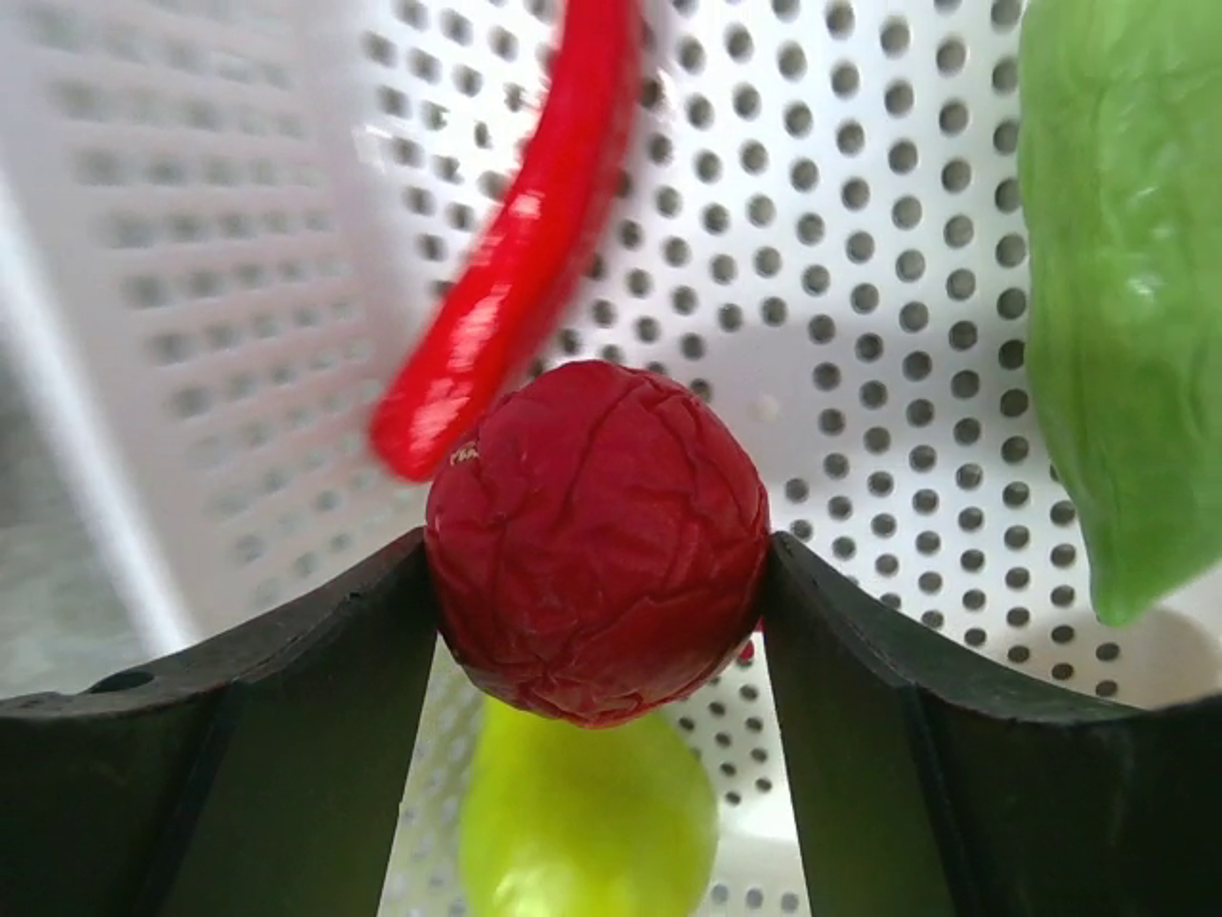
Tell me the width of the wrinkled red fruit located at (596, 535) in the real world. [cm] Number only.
5.8

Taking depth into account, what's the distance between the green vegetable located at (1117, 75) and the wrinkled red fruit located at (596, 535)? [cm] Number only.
11.1

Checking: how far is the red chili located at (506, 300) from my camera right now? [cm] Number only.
17.0

